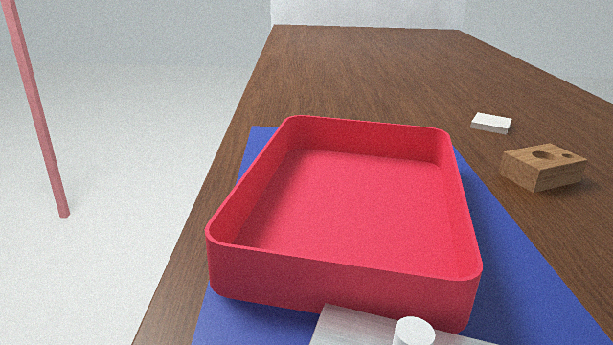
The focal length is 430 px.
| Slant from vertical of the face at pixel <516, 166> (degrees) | 0 |
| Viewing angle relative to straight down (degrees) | 63 |
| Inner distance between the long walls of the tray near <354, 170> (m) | 0.190 |
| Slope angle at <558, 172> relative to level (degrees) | 90 |
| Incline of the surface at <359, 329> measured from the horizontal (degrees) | 0 |
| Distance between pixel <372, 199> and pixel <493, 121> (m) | 0.325 |
